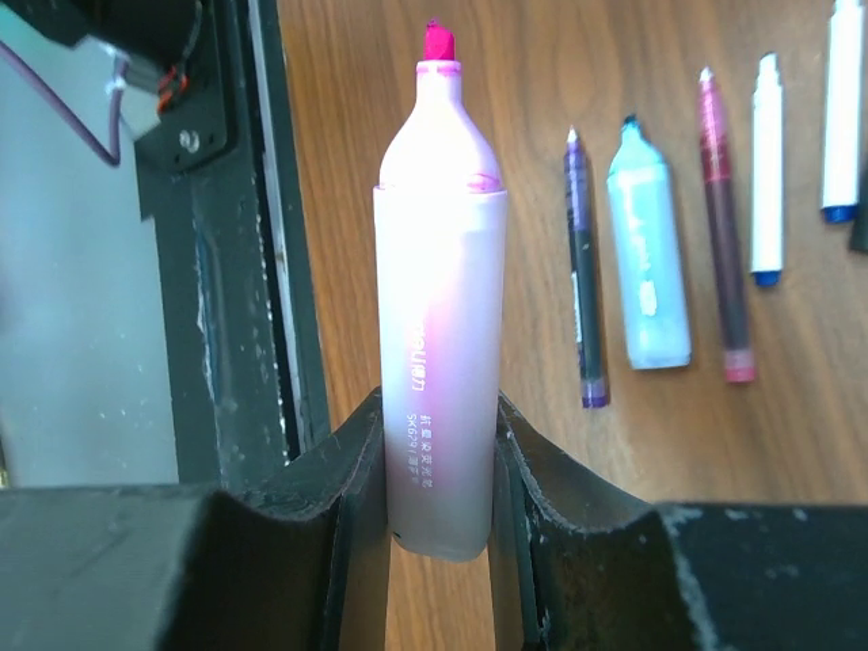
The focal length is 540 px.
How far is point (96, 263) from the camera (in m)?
0.443
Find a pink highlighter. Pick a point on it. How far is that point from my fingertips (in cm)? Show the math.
Where the fingertips would meet: pixel (439, 398), depth ≈ 14.9 cm
Pink highlighter: pixel (438, 195), depth ≈ 8.7 cm
Ahead = object depth - fingertip depth = 8.7 - 14.9 = -6.2 cm
Right of the fingertips ≈ 0.0 cm
Down from the fingertips ≈ -4.0 cm
Distance = √(ahead² + right² + down²) = √((-6.2)² + 0.0² + (-4.0)²) = 7.4 cm
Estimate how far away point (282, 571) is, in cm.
5.1
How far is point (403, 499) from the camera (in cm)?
10.9
